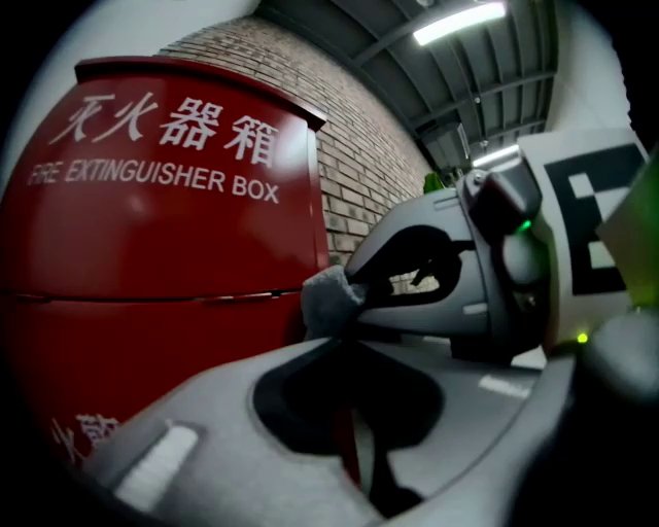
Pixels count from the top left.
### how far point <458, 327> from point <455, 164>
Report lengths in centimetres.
My estimate is 410.0 centimetres.

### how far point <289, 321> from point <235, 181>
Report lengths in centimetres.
My estimate is 11.9 centimetres.

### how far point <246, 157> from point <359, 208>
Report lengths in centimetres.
My estimate is 49.1 centimetres.

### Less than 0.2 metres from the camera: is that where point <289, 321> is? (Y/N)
Y.

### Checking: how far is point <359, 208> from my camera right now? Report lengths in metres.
The depth is 0.559 metres.

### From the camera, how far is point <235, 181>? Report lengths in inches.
Its depth is about 4.0 inches.

